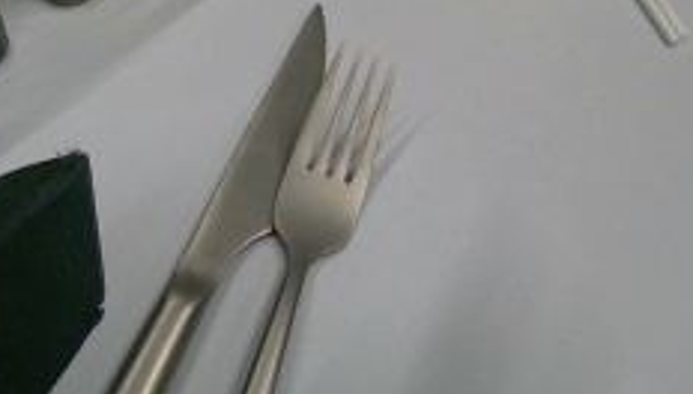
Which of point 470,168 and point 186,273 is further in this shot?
point 470,168

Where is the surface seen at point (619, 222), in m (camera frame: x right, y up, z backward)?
(0.084, -0.007, -0.198)

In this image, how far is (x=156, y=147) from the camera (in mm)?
193

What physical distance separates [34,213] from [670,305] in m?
0.169

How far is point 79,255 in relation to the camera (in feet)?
0.264

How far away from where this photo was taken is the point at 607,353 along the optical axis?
172mm

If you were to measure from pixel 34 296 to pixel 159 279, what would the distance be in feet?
0.319

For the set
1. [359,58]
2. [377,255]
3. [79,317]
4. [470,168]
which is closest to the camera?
[79,317]

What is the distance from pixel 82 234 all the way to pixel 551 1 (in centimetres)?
23.4

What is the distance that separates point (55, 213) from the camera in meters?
0.075

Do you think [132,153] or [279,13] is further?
[279,13]

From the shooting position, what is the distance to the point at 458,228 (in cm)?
18.9

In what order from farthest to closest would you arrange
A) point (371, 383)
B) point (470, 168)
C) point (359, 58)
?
point (359, 58) → point (470, 168) → point (371, 383)

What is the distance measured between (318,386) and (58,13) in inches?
6.22

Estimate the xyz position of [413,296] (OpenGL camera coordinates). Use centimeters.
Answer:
(1.8, -2.6, -17.4)

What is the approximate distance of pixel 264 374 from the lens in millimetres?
155

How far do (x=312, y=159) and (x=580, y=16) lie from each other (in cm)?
13.9

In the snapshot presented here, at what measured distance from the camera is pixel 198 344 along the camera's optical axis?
0.160 meters

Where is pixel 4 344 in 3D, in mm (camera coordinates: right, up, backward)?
(-35, -15, -69)

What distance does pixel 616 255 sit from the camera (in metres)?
0.191

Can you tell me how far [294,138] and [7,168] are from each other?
81 millimetres

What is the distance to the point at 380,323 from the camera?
6.64 inches

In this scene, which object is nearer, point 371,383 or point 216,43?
point 371,383
